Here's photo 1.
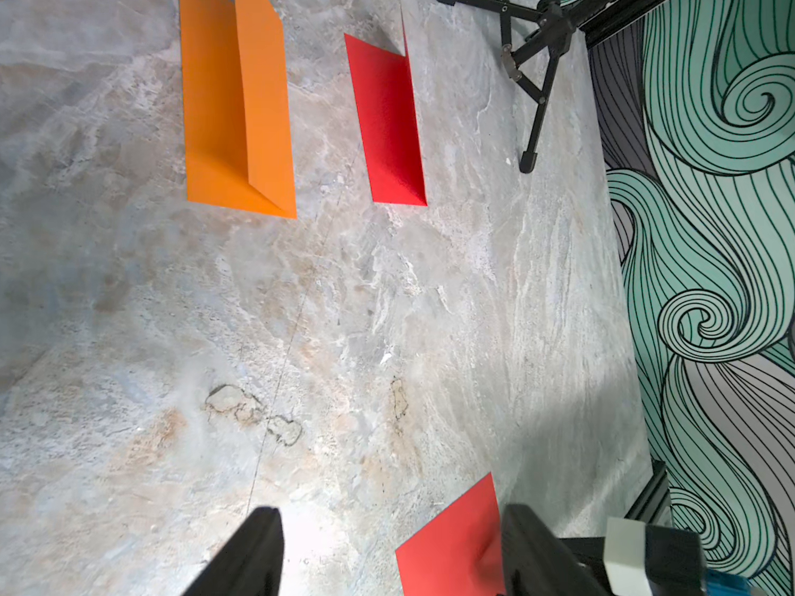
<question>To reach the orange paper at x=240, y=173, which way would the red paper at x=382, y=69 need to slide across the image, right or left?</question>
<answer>left</answer>
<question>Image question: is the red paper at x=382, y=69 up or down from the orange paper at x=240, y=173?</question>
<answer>up</answer>
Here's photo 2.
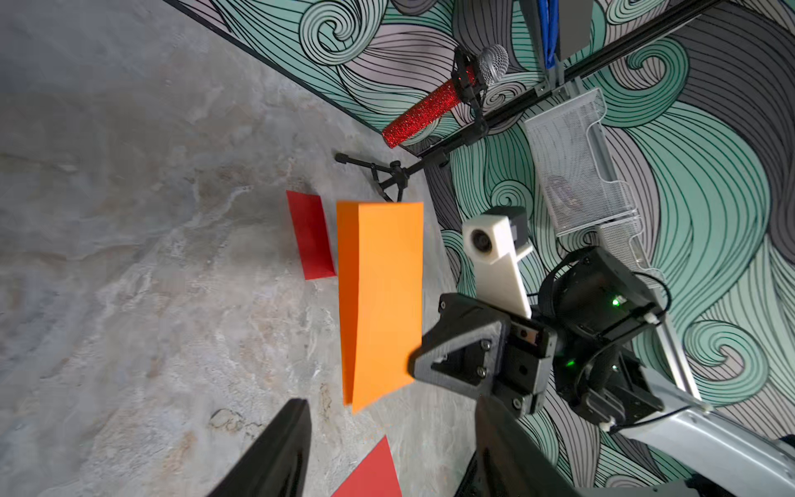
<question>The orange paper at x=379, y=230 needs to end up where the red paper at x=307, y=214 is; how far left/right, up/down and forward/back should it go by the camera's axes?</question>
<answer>left: 4.5 inches, up: 1.6 inches, forward: 9.4 inches</answer>
